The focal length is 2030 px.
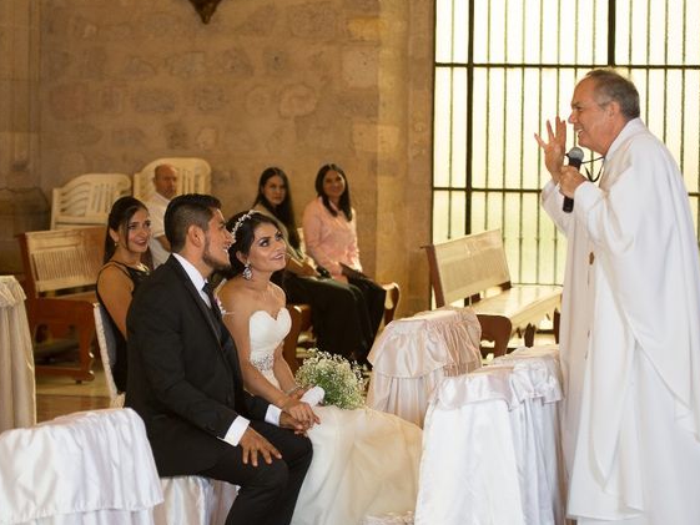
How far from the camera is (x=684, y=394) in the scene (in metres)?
6.05

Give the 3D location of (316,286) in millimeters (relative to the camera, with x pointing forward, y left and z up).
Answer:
(13433, 223, -157)

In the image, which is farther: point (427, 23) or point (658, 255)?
point (427, 23)

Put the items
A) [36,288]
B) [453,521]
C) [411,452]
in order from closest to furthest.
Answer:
[453,521], [411,452], [36,288]

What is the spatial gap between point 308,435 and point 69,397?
529 centimetres

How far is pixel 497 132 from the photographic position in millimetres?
16987

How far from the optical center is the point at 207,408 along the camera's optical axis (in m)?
6.24

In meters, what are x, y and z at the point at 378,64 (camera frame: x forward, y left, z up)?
(15.94, -0.23, 1.56)

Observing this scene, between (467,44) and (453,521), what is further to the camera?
(467,44)

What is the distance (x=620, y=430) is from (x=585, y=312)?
0.45 m

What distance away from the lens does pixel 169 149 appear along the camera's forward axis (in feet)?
53.0

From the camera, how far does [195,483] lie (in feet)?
21.4

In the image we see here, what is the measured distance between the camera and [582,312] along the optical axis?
253 inches

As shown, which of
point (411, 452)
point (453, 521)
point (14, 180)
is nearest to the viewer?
point (453, 521)

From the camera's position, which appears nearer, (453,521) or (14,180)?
(453,521)

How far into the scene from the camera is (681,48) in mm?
16679

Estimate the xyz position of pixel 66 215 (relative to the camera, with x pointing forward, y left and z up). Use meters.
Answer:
(15.72, 2.20, 0.37)

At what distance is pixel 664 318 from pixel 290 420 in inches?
57.9

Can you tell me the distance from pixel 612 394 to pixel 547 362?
38 centimetres

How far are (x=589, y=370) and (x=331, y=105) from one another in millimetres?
10036

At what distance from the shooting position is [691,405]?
606 cm

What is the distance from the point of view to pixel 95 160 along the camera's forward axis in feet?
53.2

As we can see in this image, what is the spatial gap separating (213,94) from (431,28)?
6.51 feet
